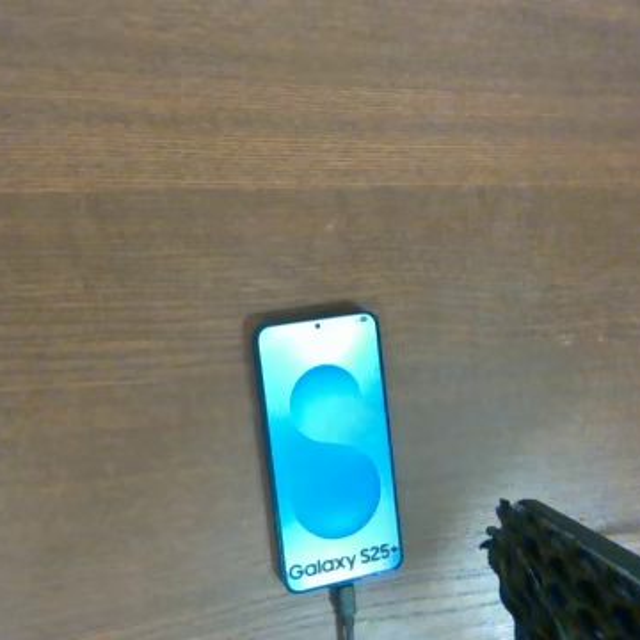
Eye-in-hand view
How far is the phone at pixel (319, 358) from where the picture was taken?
The phone at pixel (319, 358) sits about 32.9 cm away.
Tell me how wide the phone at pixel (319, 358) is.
Maybe 7.2 cm.
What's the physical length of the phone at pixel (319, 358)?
Best guess, 15.4 cm.
